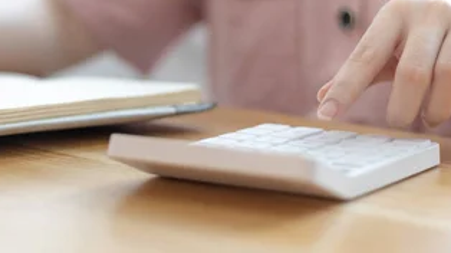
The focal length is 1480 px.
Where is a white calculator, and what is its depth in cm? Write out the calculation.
Pixel: (283, 158)
Edge pixels: (108, 153), (438, 161)
Apparent span = √((438 − 108)² + (161 − 153)²) = 330 px
Real span ≈ 19.0 cm
Distance from the camera = focal length × real span ÷ apparent span = 1480 × 19.0 ÷ 330 = 85.2 cm
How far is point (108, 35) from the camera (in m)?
1.51
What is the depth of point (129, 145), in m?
0.85
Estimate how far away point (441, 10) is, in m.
0.95
